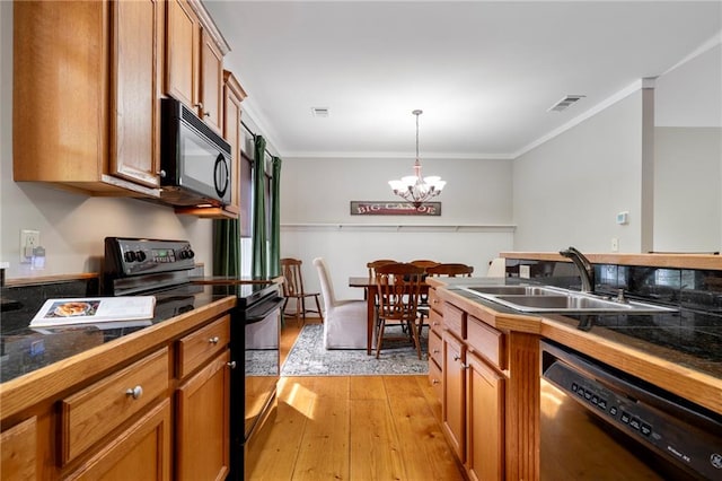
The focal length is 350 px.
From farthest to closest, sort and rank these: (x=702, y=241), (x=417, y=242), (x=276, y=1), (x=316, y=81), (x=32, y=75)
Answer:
(x=417, y=242), (x=702, y=241), (x=316, y=81), (x=276, y=1), (x=32, y=75)

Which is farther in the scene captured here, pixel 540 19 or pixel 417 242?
pixel 417 242

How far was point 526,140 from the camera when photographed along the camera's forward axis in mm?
4996

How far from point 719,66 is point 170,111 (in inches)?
163

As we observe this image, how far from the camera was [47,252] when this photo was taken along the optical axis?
1.25m

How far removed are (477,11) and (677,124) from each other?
3.49 meters

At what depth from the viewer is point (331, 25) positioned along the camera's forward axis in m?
2.38

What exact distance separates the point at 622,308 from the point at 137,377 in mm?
1489

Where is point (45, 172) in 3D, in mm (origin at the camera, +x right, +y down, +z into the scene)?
(-993, -215, 1110)

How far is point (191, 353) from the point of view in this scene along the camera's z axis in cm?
113

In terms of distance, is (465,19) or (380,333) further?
(380,333)

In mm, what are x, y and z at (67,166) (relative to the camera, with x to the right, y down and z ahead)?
(-923, -232, 1107)

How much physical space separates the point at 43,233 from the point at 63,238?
3.7 inches

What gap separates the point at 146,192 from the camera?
139 centimetres

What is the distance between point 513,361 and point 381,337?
2.38 metres

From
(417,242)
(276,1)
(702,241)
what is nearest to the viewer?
(276,1)

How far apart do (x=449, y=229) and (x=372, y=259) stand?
1.32 metres

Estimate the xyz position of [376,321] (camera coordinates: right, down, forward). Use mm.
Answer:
(167, 885, 3871)

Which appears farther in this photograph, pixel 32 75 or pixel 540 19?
pixel 540 19

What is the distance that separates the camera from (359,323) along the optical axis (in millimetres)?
3592

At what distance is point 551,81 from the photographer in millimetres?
3227

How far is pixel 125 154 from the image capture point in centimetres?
121

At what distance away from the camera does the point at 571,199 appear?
4.30 metres
